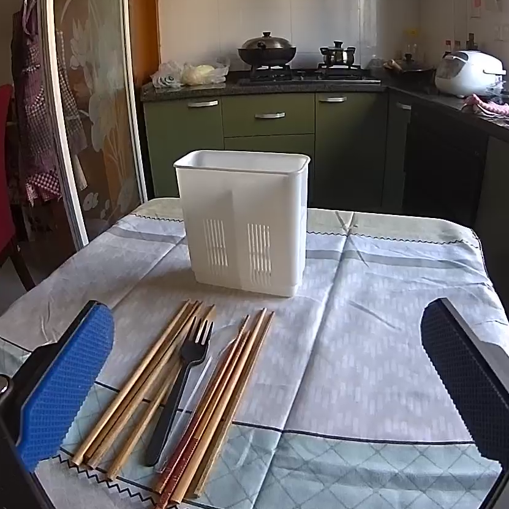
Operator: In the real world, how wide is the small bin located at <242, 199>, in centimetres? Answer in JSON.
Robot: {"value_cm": 13.8}
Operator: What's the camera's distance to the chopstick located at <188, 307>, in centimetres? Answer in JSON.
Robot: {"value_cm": 41.9}
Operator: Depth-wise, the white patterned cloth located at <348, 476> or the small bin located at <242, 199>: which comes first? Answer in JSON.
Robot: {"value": "white patterned cloth"}
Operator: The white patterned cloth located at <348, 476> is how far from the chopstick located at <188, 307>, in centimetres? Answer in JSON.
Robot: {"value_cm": 26.1}
